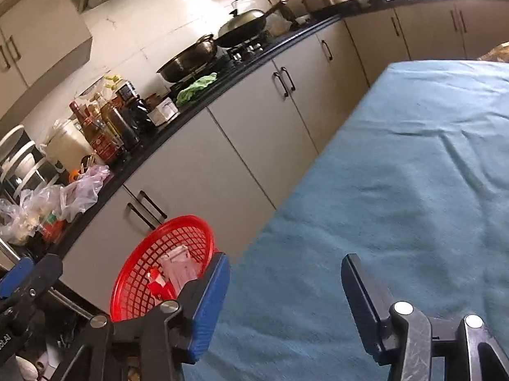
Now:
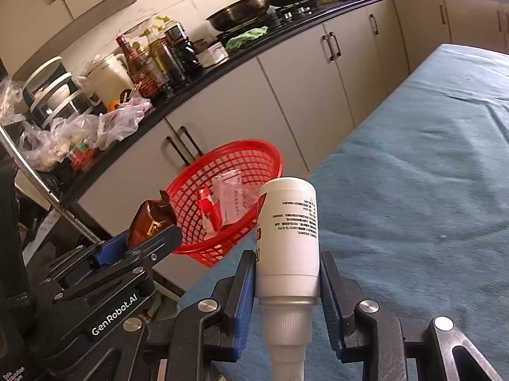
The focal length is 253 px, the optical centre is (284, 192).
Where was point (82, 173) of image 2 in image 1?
[54, 245]
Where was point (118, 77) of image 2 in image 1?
[76, 143]
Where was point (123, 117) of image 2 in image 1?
[82, 189]
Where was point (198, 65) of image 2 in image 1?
[151, 123]
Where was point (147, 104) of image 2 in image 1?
[105, 172]
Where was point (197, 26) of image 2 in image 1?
[150, 80]
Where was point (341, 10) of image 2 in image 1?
[290, 41]
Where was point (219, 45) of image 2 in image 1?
[168, 101]
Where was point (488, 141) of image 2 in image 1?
[443, 188]
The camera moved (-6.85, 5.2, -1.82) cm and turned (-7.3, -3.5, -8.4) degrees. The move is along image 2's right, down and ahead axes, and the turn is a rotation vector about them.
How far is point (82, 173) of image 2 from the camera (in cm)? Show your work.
Match in image 1: (54, 245)
Lens distortion: too large to triangulate
Depth by eye ≈ 59.3 cm
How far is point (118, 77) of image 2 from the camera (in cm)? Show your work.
Match in image 1: (76, 143)
Lens distortion: too large to triangulate
Depth by eye ≈ 72.6 cm
